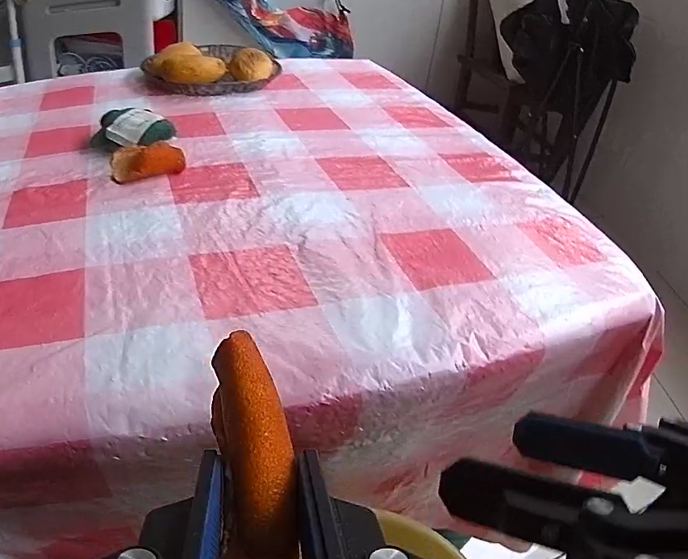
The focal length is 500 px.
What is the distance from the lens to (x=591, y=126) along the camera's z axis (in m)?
1.33

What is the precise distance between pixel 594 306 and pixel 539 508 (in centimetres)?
20.9

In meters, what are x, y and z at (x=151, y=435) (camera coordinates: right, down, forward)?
(-0.074, 0.060, 0.175)

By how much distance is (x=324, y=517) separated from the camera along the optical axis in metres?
0.09

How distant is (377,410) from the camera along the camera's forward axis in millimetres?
218

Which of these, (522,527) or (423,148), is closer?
(522,527)

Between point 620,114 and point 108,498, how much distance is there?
165.0 cm

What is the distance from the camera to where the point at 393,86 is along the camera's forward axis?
22.22 inches

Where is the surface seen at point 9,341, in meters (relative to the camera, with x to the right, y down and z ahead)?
(-0.152, 0.025, 0.190)

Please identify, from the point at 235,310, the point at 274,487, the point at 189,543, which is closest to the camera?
the point at 189,543

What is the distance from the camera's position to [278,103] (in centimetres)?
47.0

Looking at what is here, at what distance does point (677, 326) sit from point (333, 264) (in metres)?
1.33

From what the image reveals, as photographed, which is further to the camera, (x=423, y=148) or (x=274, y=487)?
(x=423, y=148)

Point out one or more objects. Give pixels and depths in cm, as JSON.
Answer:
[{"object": "green-and-white wrapper", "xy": [131, 127], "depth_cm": 33.8}, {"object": "checked tablecloth", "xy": [256, 236], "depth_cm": 28.5}]

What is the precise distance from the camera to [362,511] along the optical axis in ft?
0.30

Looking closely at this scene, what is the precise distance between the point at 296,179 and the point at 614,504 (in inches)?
11.53

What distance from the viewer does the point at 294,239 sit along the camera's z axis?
0.29 m

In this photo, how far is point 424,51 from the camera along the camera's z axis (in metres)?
1.51
